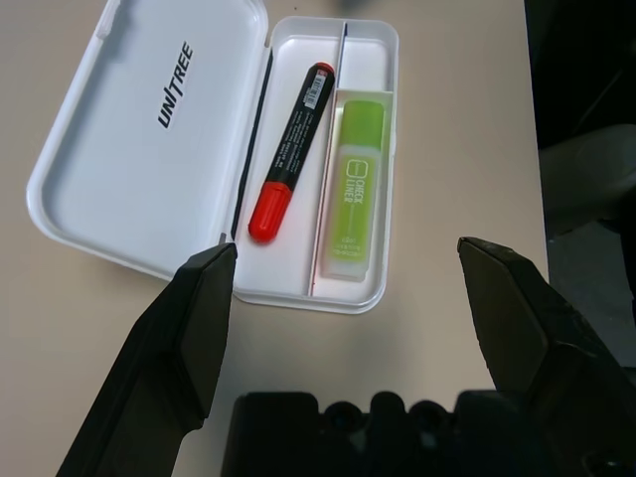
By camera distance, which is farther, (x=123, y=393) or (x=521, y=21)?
(x=521, y=21)

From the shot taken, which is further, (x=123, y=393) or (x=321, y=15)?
(x=321, y=15)

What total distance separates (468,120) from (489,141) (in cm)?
1.9

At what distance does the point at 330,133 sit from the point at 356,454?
8.09 inches

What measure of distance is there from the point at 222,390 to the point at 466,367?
0.119m

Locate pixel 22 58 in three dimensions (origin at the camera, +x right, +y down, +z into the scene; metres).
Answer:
(-0.204, -0.125, 0.267)

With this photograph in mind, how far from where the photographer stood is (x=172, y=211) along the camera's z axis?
0.191m

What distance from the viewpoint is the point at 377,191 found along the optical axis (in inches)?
8.83

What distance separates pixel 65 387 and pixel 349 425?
18.4 centimetres

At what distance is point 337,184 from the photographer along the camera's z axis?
222mm

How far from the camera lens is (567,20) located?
2.992ft

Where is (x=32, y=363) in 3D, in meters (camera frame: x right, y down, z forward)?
(-0.142, 0.061, 0.192)

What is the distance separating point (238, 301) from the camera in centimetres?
20.4

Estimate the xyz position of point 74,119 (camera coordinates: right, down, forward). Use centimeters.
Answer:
(-9.9, -4.9, 15.7)

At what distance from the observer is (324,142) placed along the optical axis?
0.788 ft

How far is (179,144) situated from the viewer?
0.199 metres

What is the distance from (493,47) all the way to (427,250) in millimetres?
165

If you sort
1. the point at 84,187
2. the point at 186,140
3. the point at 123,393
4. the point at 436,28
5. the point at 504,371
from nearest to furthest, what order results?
the point at 123,393
the point at 504,371
the point at 84,187
the point at 186,140
the point at 436,28

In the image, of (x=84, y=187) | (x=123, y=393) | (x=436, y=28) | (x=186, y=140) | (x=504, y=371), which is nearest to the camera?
(x=123, y=393)

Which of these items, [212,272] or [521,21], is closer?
[212,272]

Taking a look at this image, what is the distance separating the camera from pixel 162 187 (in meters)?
0.188

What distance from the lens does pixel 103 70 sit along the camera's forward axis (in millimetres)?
170
